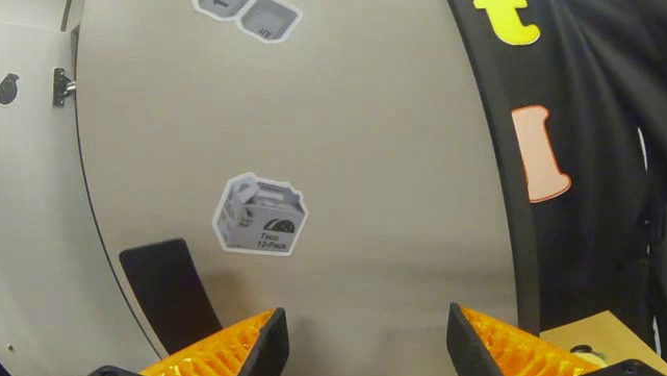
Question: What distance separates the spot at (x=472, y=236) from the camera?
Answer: 20.3 centimetres.

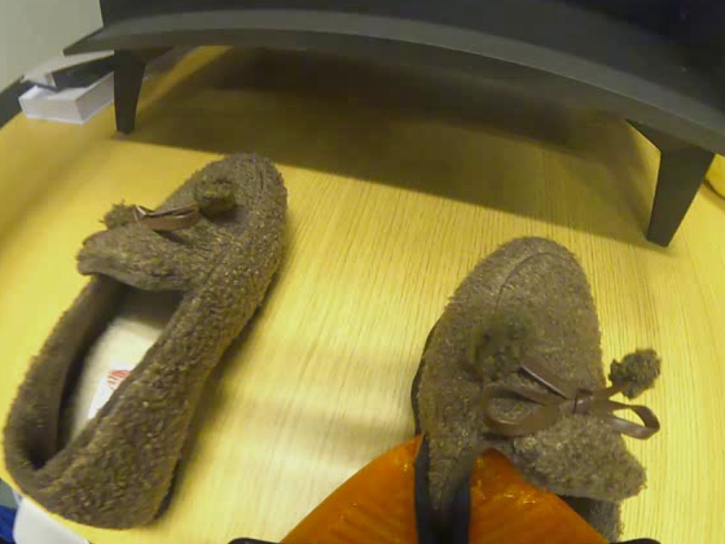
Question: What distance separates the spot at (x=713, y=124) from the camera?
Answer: 15.6 centimetres.

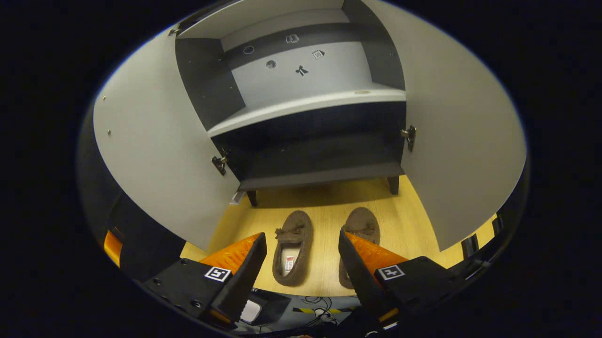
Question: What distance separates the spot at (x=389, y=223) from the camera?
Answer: 32.8 centimetres.

